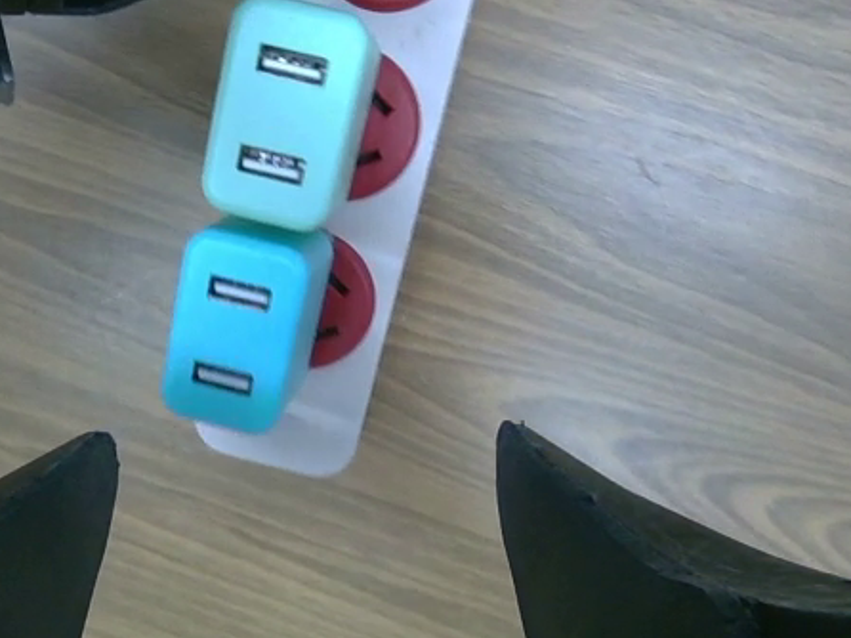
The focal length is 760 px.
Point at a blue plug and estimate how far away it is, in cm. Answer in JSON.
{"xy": [247, 329], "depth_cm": 15.0}
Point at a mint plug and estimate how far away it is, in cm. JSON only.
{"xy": [285, 111], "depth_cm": 13.8}
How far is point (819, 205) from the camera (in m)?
0.20
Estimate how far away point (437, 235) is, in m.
0.22
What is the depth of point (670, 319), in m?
0.22
